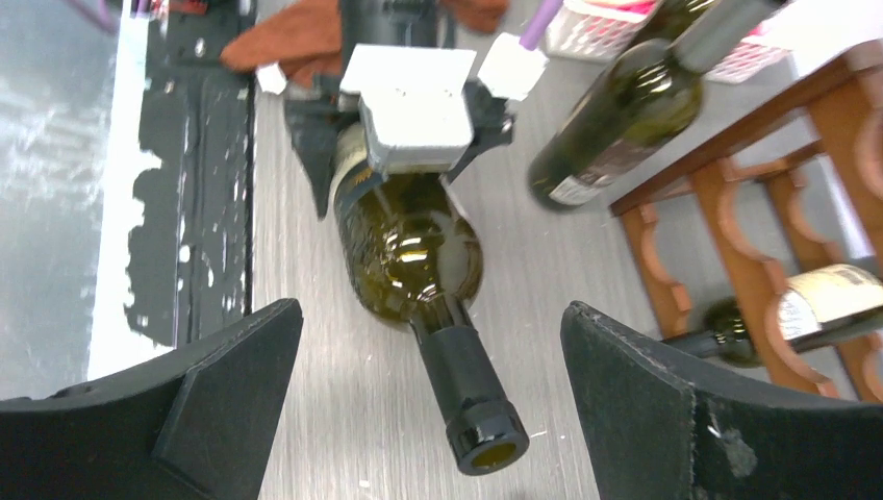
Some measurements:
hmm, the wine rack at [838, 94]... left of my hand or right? right
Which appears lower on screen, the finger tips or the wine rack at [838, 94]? the finger tips
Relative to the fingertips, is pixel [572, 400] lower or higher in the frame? lower
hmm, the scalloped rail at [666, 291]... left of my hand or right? right
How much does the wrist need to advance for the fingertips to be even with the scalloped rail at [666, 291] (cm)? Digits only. 18.2
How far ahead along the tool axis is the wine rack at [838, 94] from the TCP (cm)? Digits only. 16.8
